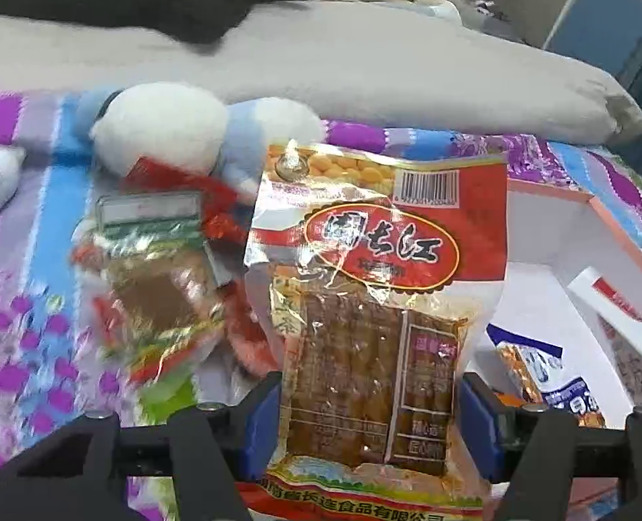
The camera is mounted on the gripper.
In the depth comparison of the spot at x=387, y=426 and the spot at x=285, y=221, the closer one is the spot at x=387, y=426.
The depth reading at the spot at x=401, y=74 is 75.5 cm.
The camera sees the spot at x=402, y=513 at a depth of 13.2 cm.
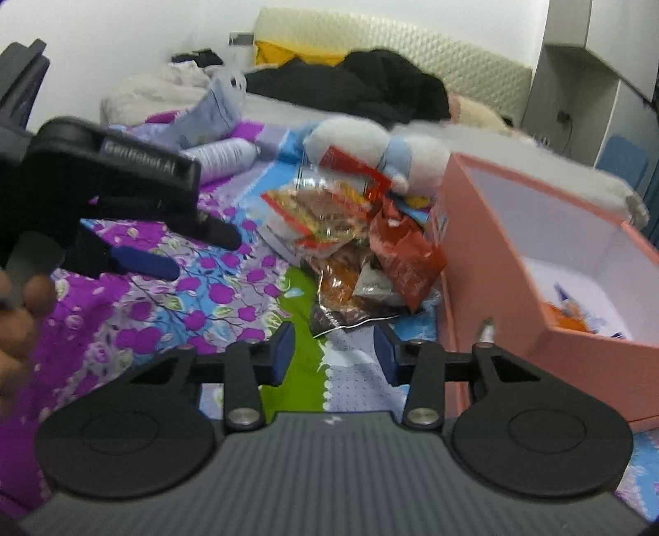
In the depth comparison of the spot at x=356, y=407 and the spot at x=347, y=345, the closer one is the spot at x=356, y=407.
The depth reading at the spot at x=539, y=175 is 60.8 cm.
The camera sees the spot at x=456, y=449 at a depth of 4.5 cm.
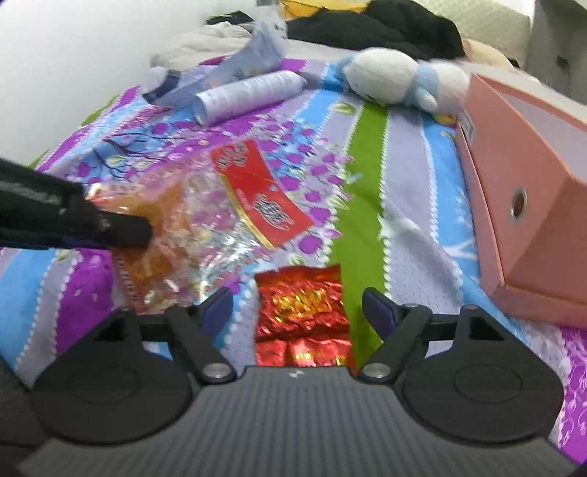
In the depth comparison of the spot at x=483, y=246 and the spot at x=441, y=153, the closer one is the spot at x=483, y=246.
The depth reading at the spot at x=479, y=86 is 25.2 cm.
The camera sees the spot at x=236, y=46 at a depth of 66.4 cm.
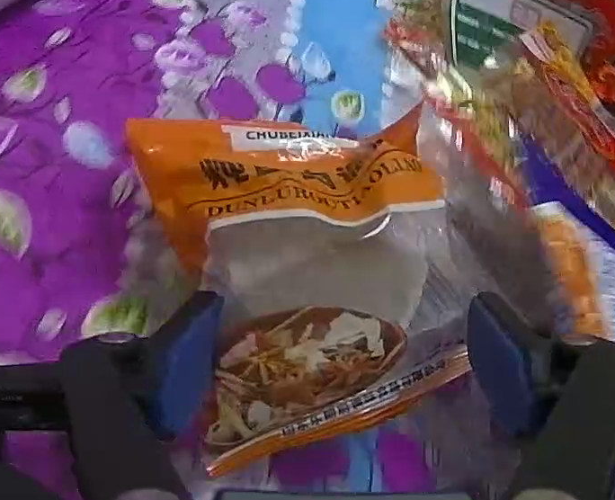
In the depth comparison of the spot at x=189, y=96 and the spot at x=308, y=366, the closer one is the spot at x=308, y=366.
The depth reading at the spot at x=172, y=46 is 24.8 cm.
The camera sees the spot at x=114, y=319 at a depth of 18.7 cm.
